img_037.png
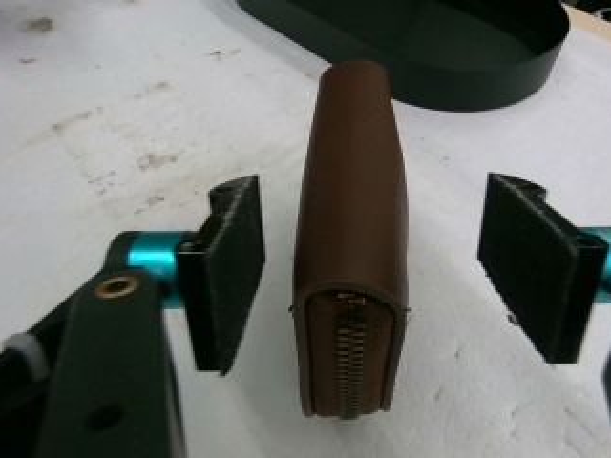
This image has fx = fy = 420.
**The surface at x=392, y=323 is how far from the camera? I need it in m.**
0.091

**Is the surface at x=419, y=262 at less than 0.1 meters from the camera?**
no

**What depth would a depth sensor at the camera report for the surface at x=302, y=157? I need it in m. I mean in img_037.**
0.237

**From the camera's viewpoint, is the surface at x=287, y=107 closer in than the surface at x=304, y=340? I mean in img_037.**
no

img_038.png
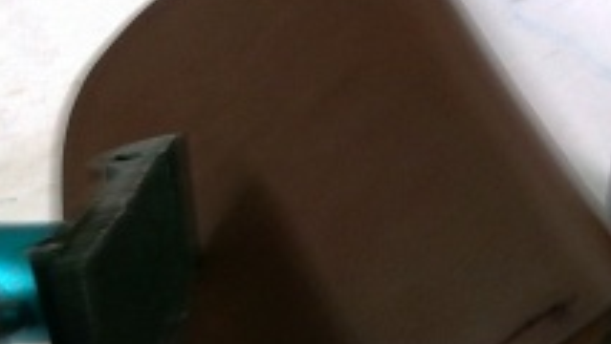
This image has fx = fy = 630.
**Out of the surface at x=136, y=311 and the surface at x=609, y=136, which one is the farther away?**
surface at x=609, y=136

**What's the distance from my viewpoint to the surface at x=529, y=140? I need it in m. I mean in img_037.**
0.235

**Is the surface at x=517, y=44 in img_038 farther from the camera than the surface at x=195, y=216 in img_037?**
no

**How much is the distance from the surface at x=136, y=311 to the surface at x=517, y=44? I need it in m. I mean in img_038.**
0.093

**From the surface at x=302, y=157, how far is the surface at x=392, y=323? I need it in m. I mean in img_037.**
0.160

